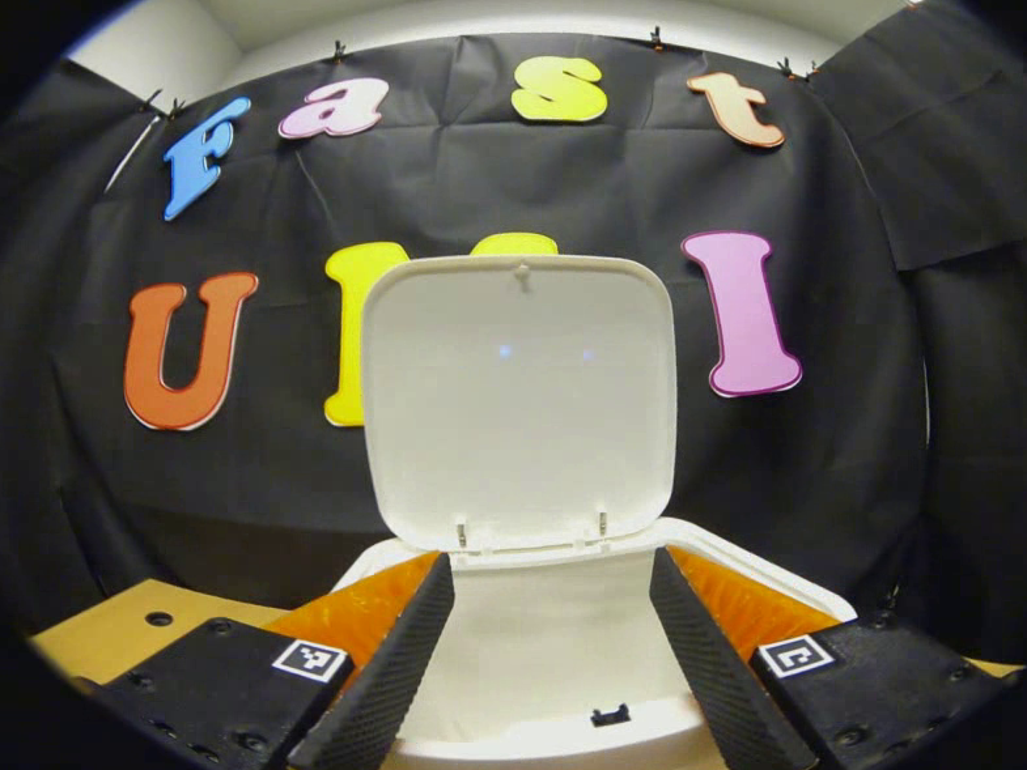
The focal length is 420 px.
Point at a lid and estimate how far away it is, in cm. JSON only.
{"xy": [518, 371], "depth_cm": 23.4}
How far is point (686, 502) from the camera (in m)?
0.554
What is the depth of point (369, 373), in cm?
21.5
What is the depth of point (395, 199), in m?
0.532
